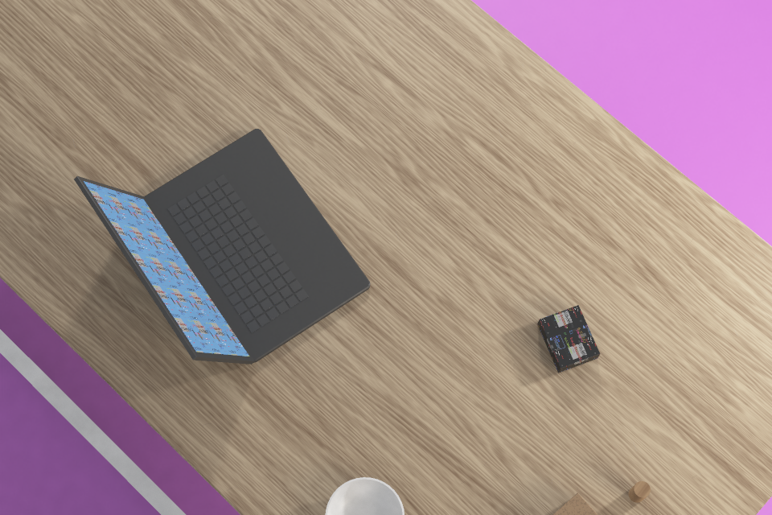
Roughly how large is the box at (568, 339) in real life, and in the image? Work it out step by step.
Actual span ≈ 9.3 cm
Edge pixels: (557, 312), (579, 364)
Span in pixels = √((579 − 557)² + (364 − 312)²) = 56 px
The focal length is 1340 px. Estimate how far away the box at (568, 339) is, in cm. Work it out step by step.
Distance = focal length × actual span / span in pixels = 1340 × 9.3 / 56 = 222.5 cm
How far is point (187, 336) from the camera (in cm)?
198.9
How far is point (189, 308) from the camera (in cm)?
207.7
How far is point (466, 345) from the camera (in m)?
2.192
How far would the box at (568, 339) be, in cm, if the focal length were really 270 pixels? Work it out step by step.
Distance = focal length × actual span / span in pixels = 270 × 9.3 / 56 = 44.8 cm
